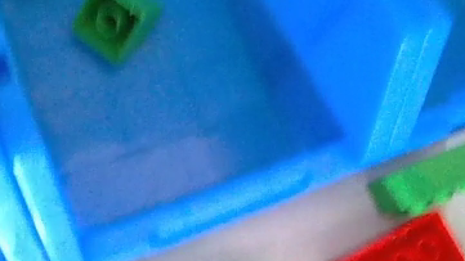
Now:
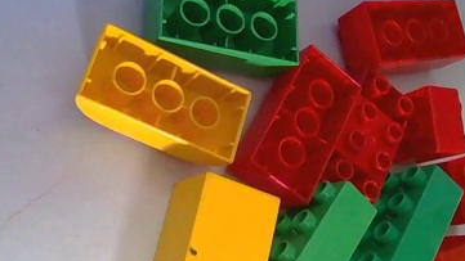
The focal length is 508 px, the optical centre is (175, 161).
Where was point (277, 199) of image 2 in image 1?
out of view
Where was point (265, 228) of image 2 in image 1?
out of view
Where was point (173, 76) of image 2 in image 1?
out of view
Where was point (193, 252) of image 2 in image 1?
out of view
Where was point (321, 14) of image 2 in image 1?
[321, 258]
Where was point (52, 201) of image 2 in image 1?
out of view
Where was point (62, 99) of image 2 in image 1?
out of view
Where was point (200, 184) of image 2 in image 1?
out of view
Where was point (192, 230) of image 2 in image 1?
out of view
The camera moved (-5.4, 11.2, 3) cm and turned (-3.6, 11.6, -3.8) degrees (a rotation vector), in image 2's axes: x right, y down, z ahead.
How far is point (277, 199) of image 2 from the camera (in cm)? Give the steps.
Same point in image 1: out of view, so can't triangulate
Depth by eye ≈ 18.8 cm
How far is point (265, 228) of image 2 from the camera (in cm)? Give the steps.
Same point in image 1: out of view, so can't triangulate
Depth by eye ≈ 18.4 cm
